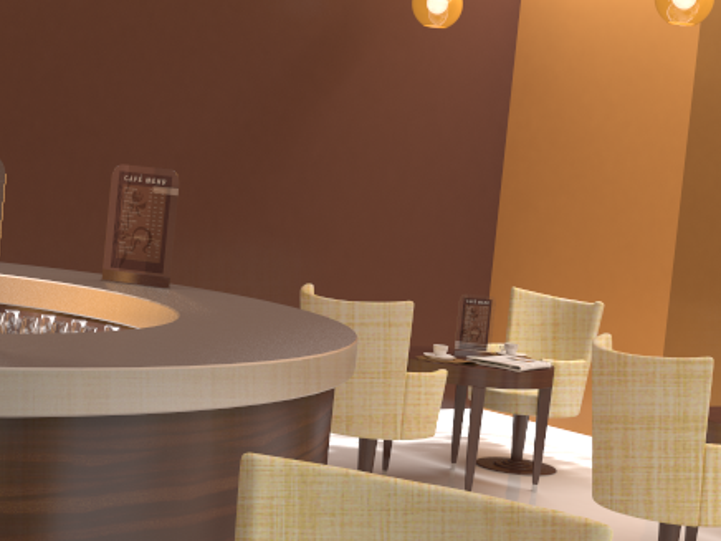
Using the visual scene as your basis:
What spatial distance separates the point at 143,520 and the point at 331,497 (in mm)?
651

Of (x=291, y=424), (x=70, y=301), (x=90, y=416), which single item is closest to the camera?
(x=90, y=416)

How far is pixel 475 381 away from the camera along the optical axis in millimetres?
7347

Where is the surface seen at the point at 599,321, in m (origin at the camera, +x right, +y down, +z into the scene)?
(1.36, 0.29, 8.30)

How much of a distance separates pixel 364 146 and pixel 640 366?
3774 millimetres

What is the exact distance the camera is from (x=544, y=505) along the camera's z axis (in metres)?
7.47

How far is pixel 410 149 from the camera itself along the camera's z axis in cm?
934

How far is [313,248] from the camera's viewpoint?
8.86 m

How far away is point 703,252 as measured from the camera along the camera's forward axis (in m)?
8.63

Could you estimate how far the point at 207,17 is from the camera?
8053 millimetres

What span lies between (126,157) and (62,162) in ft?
1.46

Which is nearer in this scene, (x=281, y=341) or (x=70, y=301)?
(x=281, y=341)

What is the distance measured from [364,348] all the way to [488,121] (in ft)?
10.9

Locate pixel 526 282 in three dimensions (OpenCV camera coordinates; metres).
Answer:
(1.11, 0.08, 9.71)

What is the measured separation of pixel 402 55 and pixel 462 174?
95 centimetres

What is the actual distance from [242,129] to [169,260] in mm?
3248

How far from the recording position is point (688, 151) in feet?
28.7

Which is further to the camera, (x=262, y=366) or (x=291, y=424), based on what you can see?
(x=291, y=424)

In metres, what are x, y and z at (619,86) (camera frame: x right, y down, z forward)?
(1.64, -1.16, 9.17)

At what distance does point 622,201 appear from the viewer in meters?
9.12

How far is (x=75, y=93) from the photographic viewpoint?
7372 millimetres

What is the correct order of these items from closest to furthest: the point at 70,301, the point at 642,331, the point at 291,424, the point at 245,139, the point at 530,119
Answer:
the point at 291,424 < the point at 70,301 < the point at 245,139 < the point at 642,331 < the point at 530,119

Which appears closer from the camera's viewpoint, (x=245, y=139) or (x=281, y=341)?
(x=281, y=341)
